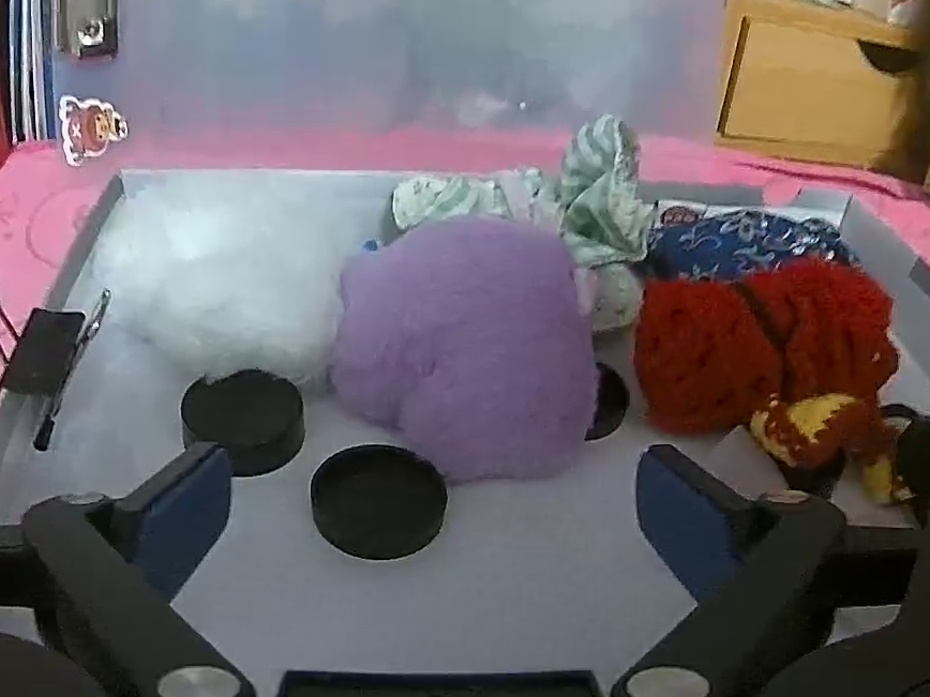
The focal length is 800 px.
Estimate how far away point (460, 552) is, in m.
0.186
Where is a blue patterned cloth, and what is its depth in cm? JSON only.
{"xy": [723, 242], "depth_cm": 27.8}
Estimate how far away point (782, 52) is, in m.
0.419
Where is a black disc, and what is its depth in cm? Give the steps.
Location: (378, 503)
Opposite edges: (312, 503), (446, 503)
Size in pixels = 446 − 312 = 134 px
True size ≈ 3.3 cm
Depth = focal length × true size ÷ size in pixels = 800 × 3.3 ÷ 134 = 19.7 cm
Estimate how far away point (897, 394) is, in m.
0.254
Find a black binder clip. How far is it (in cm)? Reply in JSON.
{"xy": [40, 358], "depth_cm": 18.1}
